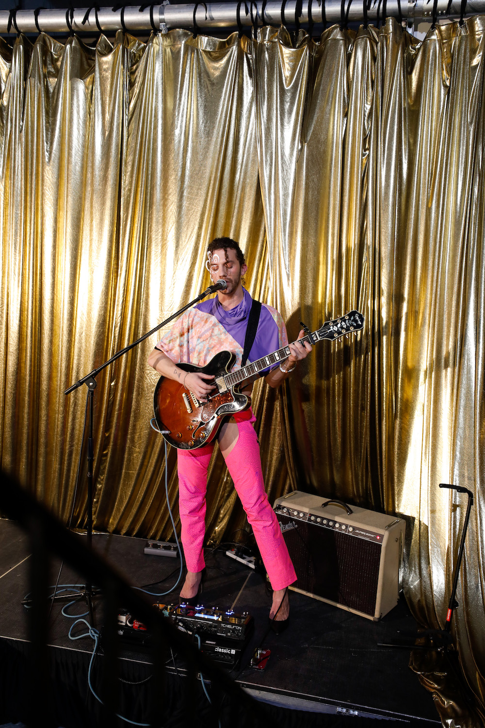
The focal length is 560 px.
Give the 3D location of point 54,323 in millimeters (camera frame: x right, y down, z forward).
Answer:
(-1229, -262, 3643)

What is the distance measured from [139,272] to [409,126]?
1.76 meters

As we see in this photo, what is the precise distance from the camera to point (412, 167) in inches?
114

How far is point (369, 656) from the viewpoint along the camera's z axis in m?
2.39

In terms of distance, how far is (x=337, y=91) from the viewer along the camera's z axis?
2.98 m

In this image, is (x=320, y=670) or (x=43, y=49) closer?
(x=320, y=670)

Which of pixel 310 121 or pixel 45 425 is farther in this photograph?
pixel 45 425

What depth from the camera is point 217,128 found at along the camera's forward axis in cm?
329

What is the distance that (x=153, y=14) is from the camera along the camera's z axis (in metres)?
3.23

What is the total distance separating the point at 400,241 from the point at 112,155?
1.84 metres

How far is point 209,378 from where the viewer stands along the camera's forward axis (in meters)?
2.56

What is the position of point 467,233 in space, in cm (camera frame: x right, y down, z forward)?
(110, -64, 274)

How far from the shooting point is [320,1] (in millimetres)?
2939

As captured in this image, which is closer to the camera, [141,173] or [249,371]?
[249,371]

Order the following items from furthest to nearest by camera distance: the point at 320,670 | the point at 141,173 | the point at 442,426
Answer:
the point at 141,173, the point at 442,426, the point at 320,670

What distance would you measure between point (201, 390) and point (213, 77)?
1.97 metres

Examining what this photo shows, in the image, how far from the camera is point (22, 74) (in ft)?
11.6

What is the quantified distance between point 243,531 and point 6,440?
66.5 inches

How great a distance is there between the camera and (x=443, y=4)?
9.05 ft

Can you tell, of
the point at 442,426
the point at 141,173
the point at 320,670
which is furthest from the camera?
the point at 141,173

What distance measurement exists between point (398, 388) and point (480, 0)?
1930 millimetres

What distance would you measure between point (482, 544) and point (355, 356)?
3.63 ft

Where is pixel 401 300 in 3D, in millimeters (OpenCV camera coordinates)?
(836, -335, 2924)
